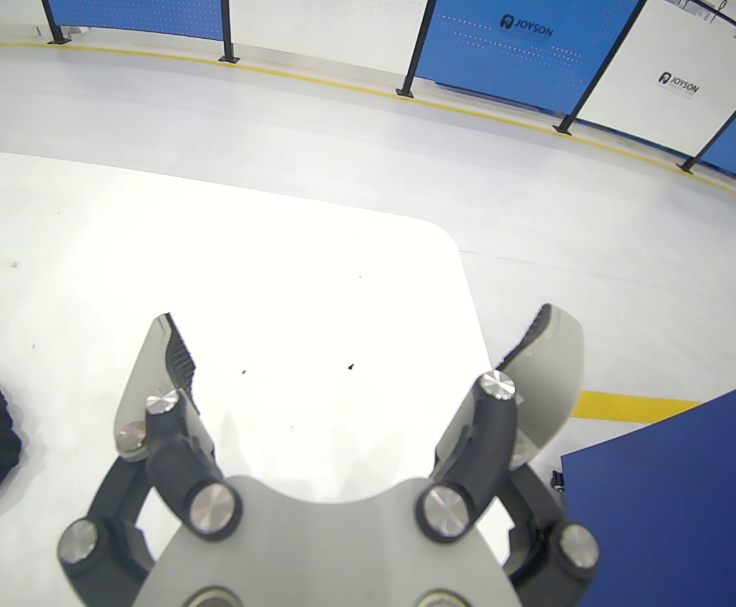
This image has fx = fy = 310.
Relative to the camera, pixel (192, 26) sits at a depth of 208.4 centimeters.
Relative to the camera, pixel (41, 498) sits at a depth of 16.5 centimeters.
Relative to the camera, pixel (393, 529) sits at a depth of 5.7 centimeters.
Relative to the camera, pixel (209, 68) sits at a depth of 213.8 centimeters.
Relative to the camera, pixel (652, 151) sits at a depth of 310.5 centimeters.
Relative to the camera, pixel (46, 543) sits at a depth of 15.3 centimeters.
